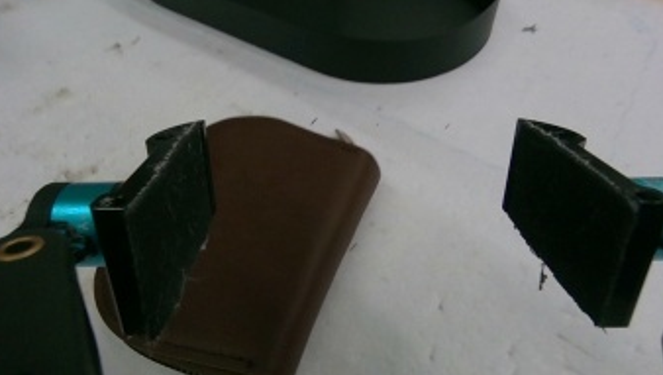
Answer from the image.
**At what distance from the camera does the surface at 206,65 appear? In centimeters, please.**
26.6cm

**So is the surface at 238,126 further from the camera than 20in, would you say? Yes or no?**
no

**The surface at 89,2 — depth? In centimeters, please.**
32.5cm

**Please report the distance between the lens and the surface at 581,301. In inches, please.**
3.5in

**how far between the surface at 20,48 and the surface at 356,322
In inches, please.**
11.8in

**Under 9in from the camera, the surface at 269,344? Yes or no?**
yes

